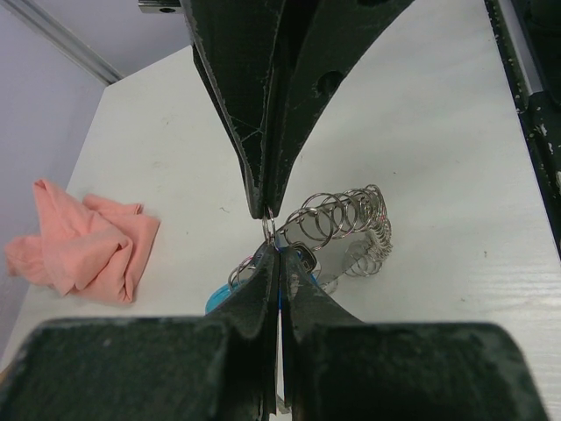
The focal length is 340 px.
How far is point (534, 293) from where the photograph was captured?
0.232m

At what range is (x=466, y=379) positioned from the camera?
3.0 centimetres

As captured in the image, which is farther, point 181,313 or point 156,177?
point 156,177

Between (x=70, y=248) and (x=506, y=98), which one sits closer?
(x=506, y=98)

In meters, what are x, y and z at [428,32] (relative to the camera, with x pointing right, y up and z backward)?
(0.157, 0.196, -0.373)

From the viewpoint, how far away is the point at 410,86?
35.4cm

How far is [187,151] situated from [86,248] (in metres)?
0.185

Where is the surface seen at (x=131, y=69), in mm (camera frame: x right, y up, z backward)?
(-354, 320, -775)

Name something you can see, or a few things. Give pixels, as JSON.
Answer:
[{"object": "keyring", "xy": [347, 214]}]

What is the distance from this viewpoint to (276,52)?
9.1cm

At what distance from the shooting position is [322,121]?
39.3 cm

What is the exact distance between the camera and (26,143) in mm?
608

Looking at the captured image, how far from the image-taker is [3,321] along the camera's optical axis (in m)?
0.525

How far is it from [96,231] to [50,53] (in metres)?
0.451

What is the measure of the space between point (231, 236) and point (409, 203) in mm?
193

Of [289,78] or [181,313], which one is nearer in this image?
[289,78]

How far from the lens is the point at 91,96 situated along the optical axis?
73.7cm

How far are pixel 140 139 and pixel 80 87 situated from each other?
11.06 inches
